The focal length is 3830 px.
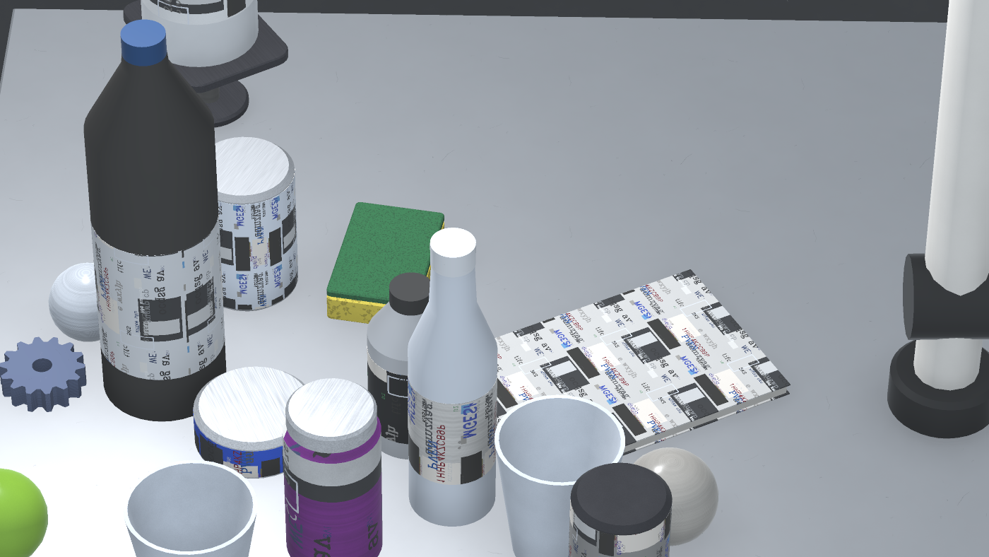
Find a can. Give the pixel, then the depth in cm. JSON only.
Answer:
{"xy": [256, 223], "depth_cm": 272.9}

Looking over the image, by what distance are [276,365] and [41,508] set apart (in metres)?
0.25

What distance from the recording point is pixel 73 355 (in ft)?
8.94

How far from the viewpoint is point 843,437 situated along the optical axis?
269.3 cm

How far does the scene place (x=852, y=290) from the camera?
9.225ft

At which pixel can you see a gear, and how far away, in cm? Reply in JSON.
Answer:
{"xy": [42, 374], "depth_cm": 270.9}

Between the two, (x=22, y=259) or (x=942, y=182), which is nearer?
(x=942, y=182)

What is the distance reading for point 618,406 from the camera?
106.36 inches

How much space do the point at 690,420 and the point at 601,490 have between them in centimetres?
22.8

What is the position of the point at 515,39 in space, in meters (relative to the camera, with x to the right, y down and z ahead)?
(0.017, -0.189, 3.033)

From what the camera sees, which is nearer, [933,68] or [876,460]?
[876,460]

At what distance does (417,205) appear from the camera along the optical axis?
287.9 cm

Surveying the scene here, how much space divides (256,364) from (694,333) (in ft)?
1.04

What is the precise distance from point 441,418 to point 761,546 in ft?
0.79

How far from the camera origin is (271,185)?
2.72 metres

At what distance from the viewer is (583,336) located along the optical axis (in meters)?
2.76

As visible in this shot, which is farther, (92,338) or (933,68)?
(933,68)

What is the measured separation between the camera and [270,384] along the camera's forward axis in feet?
8.79

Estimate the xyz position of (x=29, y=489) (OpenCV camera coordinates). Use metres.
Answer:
(-0.312, 0.142, 2.567)
